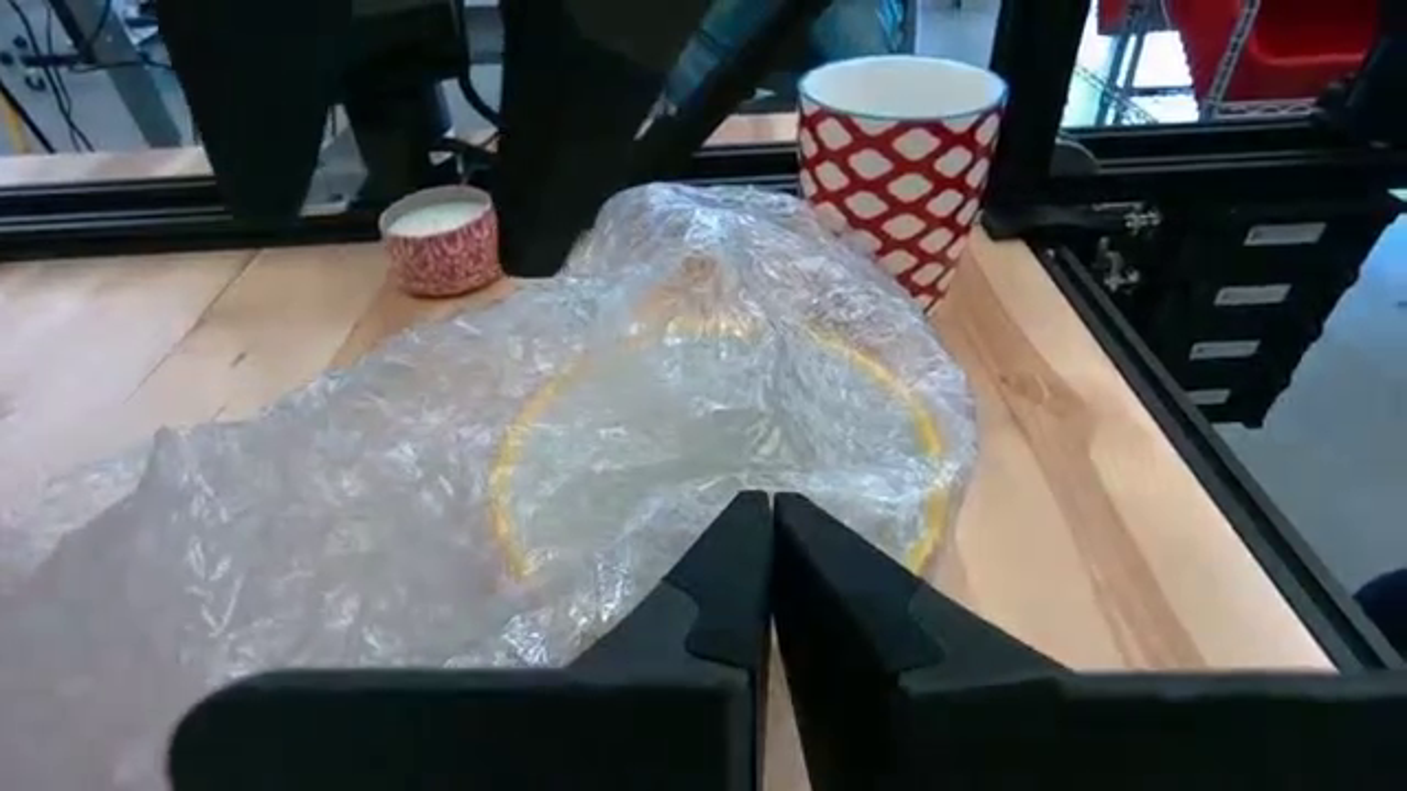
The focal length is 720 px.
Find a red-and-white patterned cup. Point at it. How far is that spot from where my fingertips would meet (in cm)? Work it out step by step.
Where the fingertips would meet: pixel (774, 528), depth: about 11.0 cm
Red-and-white patterned cup: pixel (902, 110), depth: about 29.3 cm
Ahead = object depth - fingertip depth = 29.3 - 11.0 = 18.3 cm
Right of the fingertips: about 7.0 cm
Down from the fingertips: about -14.0 cm
Total distance = sqrt(ahead^2 + right^2 + down^2) = sqrt(18.3^2 + 7.0^2 + (-14.0)^2) = 24.1 cm
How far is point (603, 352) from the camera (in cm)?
15.6
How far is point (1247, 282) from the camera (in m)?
0.44
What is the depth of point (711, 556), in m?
0.08
